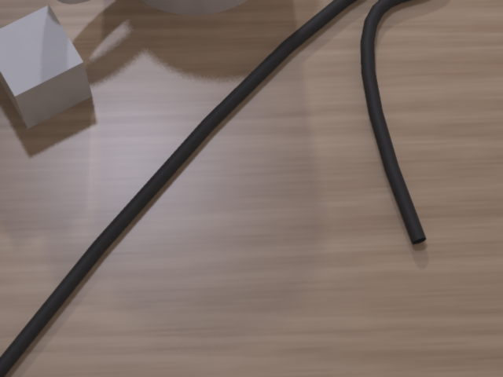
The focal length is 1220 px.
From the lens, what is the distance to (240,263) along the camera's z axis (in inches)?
18.54

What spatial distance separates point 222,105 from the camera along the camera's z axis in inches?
19.29

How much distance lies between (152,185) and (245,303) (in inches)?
2.33

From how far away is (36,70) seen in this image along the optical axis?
18.47 inches

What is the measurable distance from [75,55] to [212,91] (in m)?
0.060

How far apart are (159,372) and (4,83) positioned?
13.1cm

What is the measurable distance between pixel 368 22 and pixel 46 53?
13.3cm

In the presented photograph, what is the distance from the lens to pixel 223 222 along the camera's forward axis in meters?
0.477

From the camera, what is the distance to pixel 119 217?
0.472 m

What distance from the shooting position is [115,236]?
0.470m

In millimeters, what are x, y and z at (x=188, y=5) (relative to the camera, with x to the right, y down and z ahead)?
(-26, -76, 505)

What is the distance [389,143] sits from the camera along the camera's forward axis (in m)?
0.484

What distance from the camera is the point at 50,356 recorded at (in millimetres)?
457

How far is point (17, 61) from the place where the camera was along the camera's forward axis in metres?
0.470

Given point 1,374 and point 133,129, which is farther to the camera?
point 133,129

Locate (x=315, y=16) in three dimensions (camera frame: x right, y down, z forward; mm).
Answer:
(27, -72, 506)

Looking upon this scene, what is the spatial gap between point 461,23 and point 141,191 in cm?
15.3

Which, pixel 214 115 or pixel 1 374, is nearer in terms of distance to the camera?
pixel 1 374

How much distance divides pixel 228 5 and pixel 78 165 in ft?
0.305

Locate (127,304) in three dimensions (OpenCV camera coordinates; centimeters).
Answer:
(-4.7, 4.4, 46.5)
